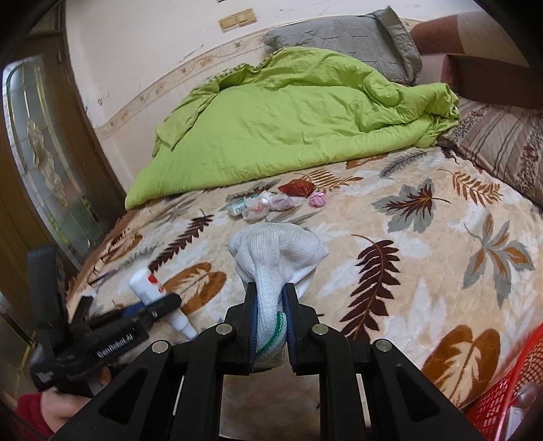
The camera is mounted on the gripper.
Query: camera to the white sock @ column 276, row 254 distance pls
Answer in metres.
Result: about 0.124 meters
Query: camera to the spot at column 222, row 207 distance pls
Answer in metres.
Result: about 0.511 meters
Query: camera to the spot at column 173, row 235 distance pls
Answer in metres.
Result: about 0.446 meters
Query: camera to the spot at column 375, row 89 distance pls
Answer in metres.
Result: about 0.472 meters
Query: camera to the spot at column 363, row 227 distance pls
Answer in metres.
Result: about 0.297 meters
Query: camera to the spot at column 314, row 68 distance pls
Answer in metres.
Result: about 0.552 meters
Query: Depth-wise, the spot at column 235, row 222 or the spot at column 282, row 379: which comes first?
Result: the spot at column 282, row 379
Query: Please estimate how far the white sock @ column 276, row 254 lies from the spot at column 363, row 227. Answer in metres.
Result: about 0.224 meters
